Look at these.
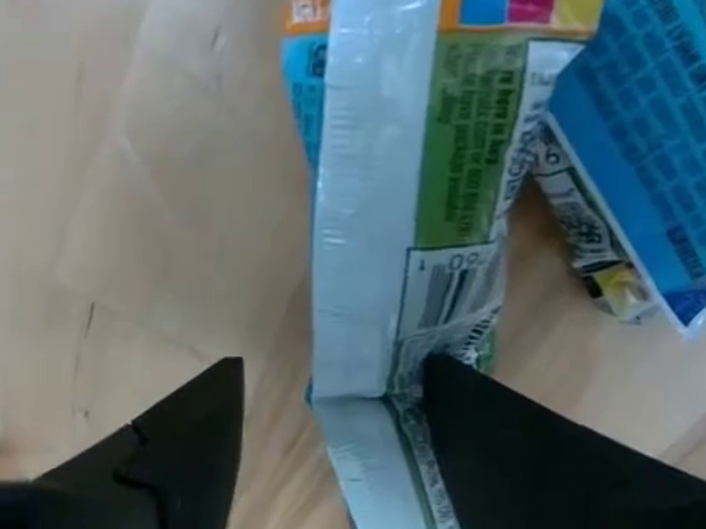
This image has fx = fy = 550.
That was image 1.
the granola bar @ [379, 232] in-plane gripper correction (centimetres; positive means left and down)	-0.3, -3.6
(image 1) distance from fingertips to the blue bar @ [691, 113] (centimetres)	7.2
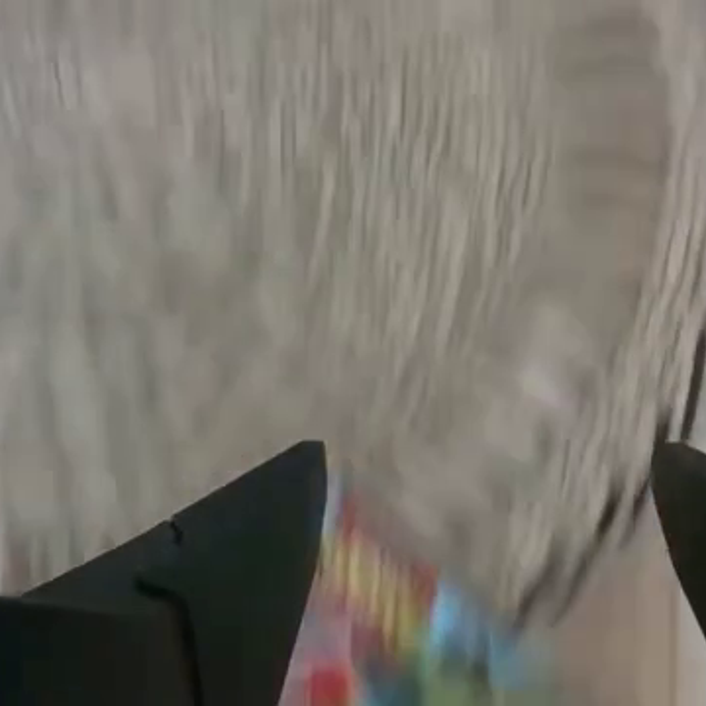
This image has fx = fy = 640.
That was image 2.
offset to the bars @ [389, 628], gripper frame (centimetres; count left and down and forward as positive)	+2.0, +6.2, +2.7
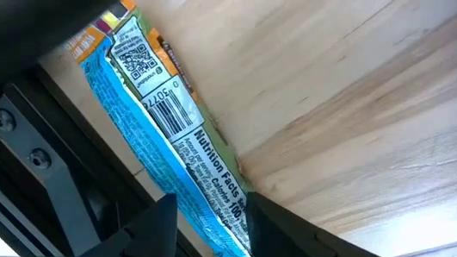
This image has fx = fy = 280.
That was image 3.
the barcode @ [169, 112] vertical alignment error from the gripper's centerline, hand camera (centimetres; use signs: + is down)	-3.5
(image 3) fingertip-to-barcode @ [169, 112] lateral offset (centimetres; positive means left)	+1.7
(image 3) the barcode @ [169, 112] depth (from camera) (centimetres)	10.8
